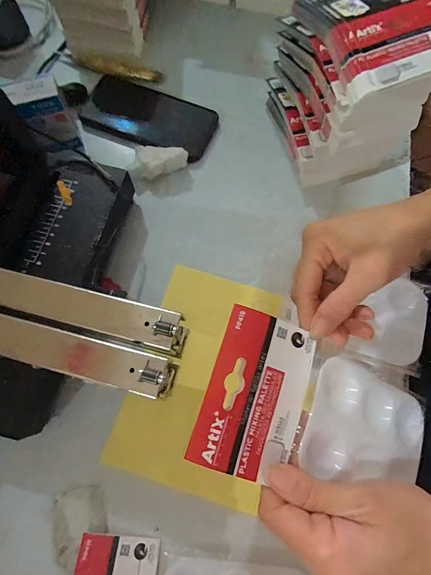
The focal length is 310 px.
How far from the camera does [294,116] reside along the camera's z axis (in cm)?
34.6

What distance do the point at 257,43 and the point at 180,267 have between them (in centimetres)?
35.2

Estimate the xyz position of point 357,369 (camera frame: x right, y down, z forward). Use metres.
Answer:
(0.102, 0.059, 0.222)

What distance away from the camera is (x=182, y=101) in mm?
392

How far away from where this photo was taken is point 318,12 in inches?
10.85

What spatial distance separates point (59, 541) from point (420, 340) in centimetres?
36.6

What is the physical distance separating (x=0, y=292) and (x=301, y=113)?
1.085 ft

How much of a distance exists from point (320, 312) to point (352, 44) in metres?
0.234

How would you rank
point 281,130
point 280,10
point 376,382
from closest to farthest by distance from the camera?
point 376,382 → point 281,130 → point 280,10

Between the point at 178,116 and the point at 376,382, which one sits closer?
the point at 376,382

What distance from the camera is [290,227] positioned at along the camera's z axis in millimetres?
346

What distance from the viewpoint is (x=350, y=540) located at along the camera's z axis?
15.8 centimetres

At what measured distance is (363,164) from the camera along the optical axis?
364mm

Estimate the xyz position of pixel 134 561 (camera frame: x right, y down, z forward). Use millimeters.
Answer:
(-65, 221, 248)

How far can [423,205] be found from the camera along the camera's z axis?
0.681ft

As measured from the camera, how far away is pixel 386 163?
0.378 meters

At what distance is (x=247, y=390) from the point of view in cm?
19.4

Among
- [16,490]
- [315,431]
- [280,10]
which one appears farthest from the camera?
[280,10]

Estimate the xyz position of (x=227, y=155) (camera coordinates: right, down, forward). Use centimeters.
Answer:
(1.5, -16.2, 37.7)

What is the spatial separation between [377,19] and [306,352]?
0.293 metres

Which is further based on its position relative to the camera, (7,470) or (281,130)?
(281,130)

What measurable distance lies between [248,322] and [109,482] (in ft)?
0.649

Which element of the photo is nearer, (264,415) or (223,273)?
(264,415)
